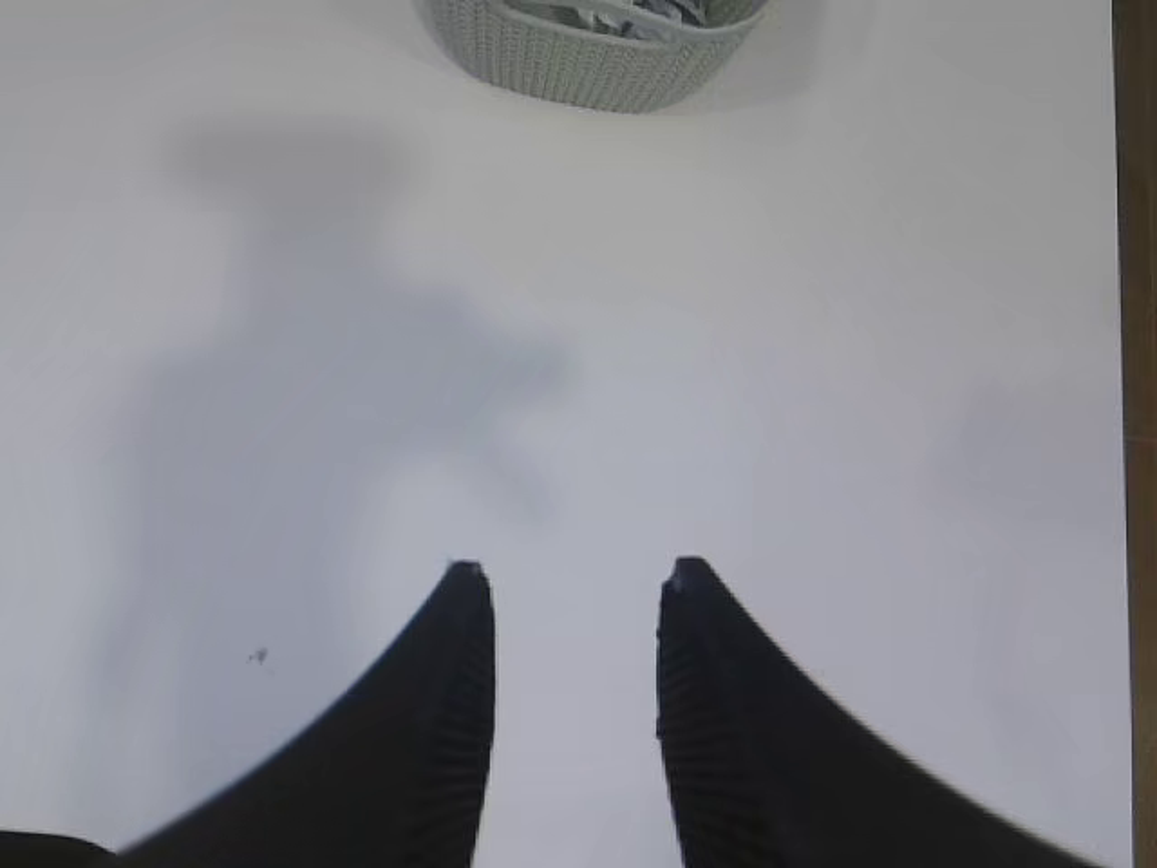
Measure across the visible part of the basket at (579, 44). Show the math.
Actual size ≈ 13.0 cm
Edges: (449, 56), (729, 56)
Size in the image = 729 − 449 = 280 px
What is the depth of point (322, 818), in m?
0.065
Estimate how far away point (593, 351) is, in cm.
40.6
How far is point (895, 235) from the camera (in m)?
0.441
